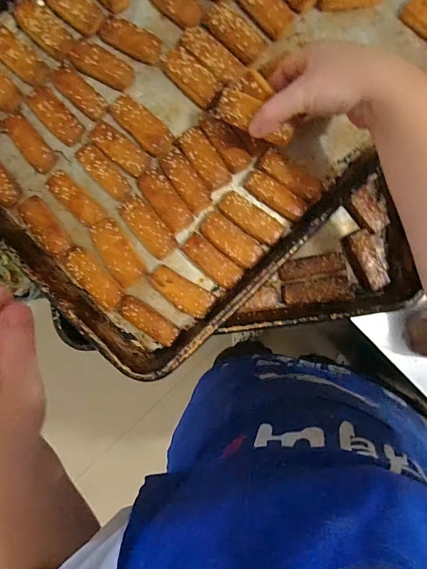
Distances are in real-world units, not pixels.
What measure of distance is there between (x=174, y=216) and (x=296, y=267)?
0.15 metres

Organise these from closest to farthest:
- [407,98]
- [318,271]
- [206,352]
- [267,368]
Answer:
[407,98]
[318,271]
[267,368]
[206,352]

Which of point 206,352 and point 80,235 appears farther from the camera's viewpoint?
point 206,352

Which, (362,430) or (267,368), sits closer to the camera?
(362,430)

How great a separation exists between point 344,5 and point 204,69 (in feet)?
0.55

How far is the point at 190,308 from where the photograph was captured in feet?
1.21

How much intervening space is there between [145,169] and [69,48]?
0.15 metres

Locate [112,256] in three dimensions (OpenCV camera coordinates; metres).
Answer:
(-0.103, -0.028, 0.373)

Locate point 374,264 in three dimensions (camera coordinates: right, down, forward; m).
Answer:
(0.183, -0.023, 0.414)

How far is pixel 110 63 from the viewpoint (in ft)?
1.26

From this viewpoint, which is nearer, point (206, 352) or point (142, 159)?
point (142, 159)

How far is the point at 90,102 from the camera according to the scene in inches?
14.87

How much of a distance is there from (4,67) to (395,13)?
1.400ft

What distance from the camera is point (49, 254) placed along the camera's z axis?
37.7 centimetres

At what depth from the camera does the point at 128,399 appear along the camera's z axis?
1308 millimetres

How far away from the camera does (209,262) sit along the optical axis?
1.216ft

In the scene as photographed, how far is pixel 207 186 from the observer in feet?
1.23

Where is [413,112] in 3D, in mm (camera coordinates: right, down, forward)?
(137, -118, 250)

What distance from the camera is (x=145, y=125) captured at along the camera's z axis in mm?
375

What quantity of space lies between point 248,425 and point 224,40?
41.5cm

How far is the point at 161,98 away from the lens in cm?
39.9

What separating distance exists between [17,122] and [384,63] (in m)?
0.34

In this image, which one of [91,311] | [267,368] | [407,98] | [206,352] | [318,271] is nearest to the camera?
[407,98]
